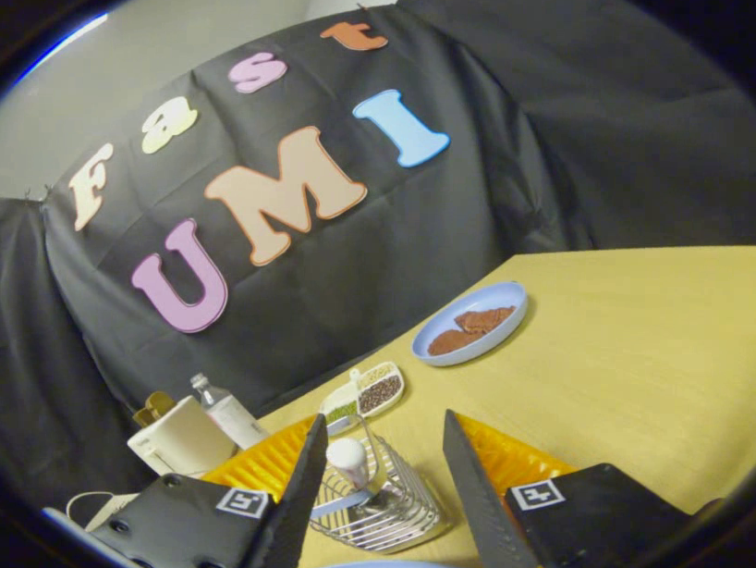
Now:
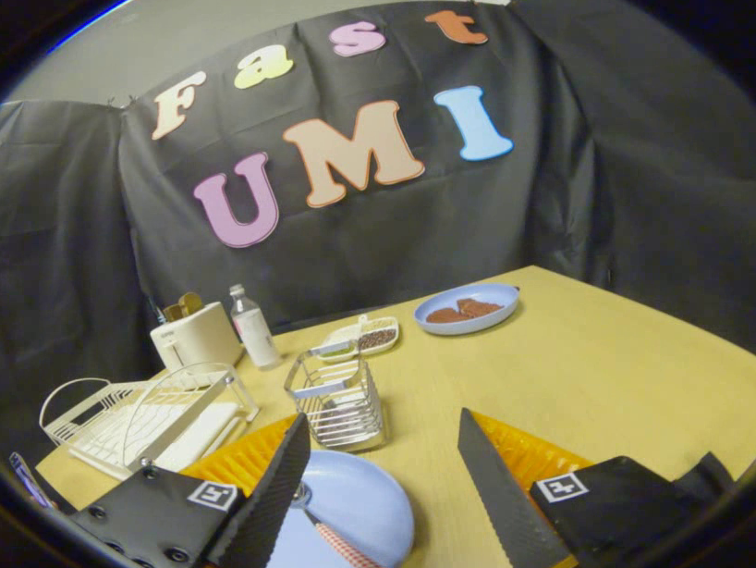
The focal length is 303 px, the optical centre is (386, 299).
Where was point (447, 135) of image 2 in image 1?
[379, 147]
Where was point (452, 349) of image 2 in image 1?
[475, 375]
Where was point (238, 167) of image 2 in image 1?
[169, 242]
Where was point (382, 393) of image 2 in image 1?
[414, 462]
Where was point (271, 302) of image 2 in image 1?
[247, 380]
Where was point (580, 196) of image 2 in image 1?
[535, 171]
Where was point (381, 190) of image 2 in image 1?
[327, 226]
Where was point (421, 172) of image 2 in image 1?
[365, 194]
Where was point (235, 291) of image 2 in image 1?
[197, 383]
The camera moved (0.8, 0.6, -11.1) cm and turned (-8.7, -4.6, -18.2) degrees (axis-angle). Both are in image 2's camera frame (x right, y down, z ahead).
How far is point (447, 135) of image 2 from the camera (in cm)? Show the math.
Match in image 1: (379, 147)
Lens distortion: too large to triangulate
Estimated depth ≈ 72.8 cm
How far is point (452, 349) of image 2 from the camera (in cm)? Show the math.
Match in image 1: (475, 375)
Lens distortion: too large to triangulate
Estimated depth ≈ 44.9 cm
